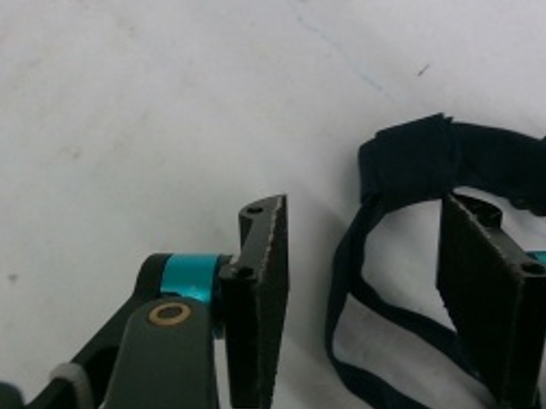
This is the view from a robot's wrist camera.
How far away from the viewer does the surface at (319,310) sit? Answer: About 4.7 in.
How far is the surface at (486,130) to the surface at (319,310)? Answer: About 2.3 in.
What is the depth value of the surface at (486,130)? Answer: About 4.1 in.
